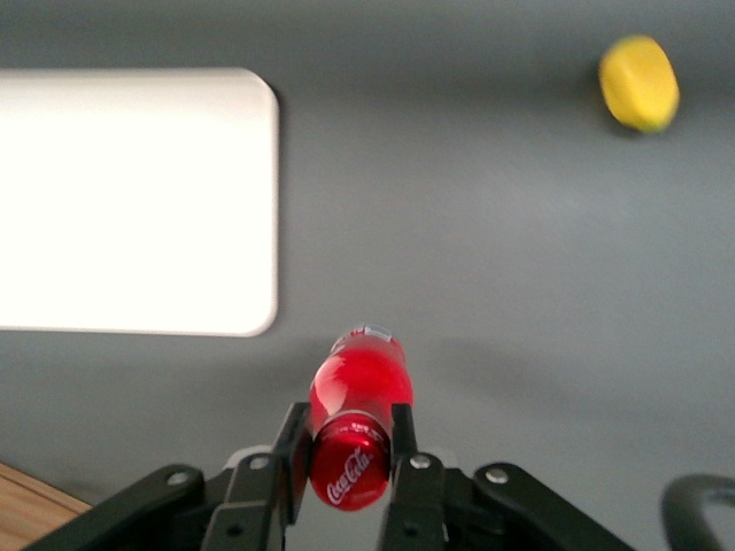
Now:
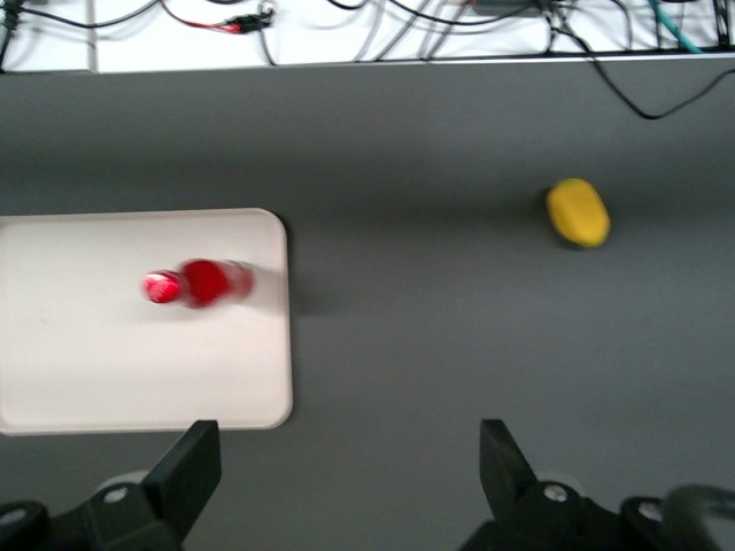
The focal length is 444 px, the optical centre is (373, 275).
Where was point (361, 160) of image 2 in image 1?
[371, 19]
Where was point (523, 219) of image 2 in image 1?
[566, 98]
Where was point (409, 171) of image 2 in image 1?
[429, 34]
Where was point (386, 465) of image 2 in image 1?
hidden
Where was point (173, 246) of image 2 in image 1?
[147, 118]
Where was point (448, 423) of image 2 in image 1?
[461, 341]
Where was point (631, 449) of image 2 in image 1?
[683, 385]
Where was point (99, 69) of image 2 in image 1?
out of view
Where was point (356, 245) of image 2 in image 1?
[361, 122]
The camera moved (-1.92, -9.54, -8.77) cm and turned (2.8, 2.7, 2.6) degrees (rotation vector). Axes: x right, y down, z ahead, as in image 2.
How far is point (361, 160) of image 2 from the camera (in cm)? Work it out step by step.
In image 1: (371, 19)
Lens distortion: small
With the camera's turn undone = (371, 19) rotated by (-2.8, -2.7, -2.6) degrees = (340, 47)
Shift in y = 47 − 160 = -113 px
Pixels from centre = 47 − 275 = -228 px
Depth = (focal length × move down − pixels from centre × move ahead) ÷ shift = (444 × (-9.54) − (-228) × (-8.77)) ÷ (-113) = (-4235.76 − 1999.56) ÷ (-113) = -6235.32 ÷ (-113) = 55.2 cm
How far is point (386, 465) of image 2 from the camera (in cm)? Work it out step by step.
In image 1: hidden, so can't triangulate
Depth by eye ≈ 54.5 cm
